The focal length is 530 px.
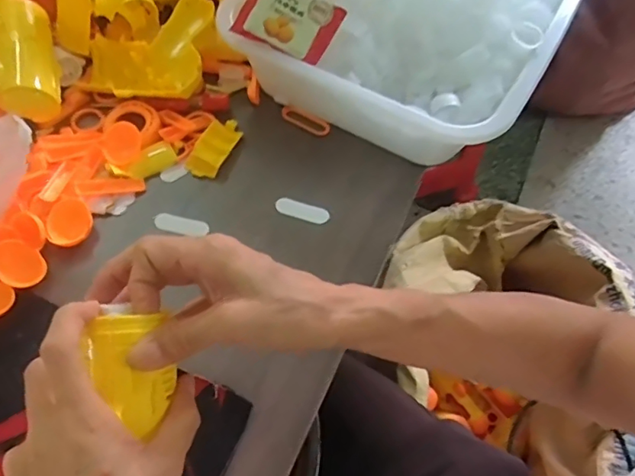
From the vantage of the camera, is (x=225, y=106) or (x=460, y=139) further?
(x=225, y=106)

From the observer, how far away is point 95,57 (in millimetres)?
566

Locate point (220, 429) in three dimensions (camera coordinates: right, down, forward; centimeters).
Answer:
(-7.2, 14.2, 38.9)

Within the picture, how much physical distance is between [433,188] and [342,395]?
0.940 m

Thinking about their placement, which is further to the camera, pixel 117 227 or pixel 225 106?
pixel 225 106

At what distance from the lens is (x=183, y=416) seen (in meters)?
0.282

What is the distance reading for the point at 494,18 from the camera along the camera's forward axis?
51.2cm

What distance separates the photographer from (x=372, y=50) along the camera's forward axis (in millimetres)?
511

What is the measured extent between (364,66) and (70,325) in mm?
365

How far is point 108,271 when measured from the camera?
299mm

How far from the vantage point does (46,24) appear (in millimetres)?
535

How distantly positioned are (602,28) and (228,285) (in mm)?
1368

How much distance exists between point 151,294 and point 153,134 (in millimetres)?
280

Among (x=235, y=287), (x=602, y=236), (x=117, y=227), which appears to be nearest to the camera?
(x=235, y=287)

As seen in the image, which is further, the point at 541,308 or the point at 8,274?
the point at 8,274

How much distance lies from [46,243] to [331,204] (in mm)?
259

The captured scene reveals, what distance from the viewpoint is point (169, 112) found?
0.546 meters

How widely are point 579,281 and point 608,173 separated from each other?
2.806ft

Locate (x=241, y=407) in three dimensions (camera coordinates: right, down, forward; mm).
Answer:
(-58, 128, 399)

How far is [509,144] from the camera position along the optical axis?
1567 mm

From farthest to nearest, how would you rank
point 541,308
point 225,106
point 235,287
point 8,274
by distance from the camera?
point 225,106 > point 8,274 > point 541,308 > point 235,287

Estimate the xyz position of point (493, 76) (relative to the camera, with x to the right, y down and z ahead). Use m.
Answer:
(0.159, -0.146, 0.499)

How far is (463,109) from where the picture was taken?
0.498 metres
